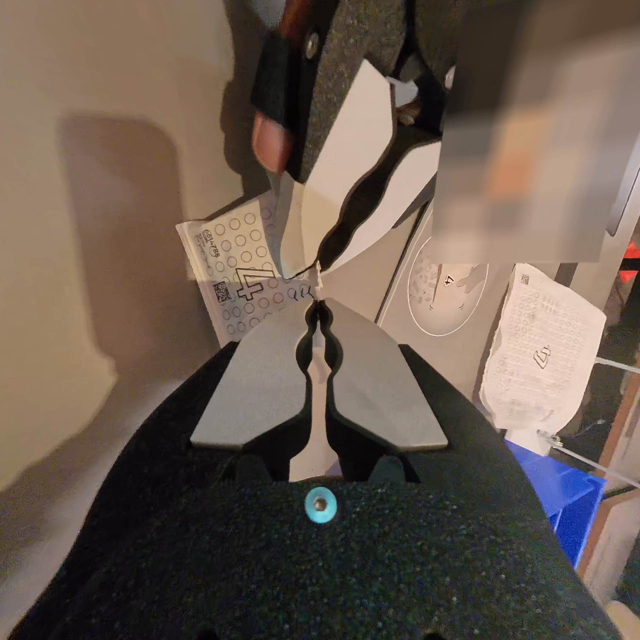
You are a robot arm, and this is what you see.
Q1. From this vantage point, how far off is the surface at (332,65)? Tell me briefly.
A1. I'd estimate 3.1 inches.

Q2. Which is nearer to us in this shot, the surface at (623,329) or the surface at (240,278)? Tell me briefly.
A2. The surface at (240,278) is closer to the camera.

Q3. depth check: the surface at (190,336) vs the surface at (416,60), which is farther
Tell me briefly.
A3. My answer is the surface at (190,336).

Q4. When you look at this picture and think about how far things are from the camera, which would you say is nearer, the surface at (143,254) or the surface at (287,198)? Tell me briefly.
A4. The surface at (287,198) is nearer the lens.

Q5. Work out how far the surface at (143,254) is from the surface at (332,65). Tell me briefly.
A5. 5.1 inches

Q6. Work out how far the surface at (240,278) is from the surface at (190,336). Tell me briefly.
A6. Somewhere around 1.9 inches.

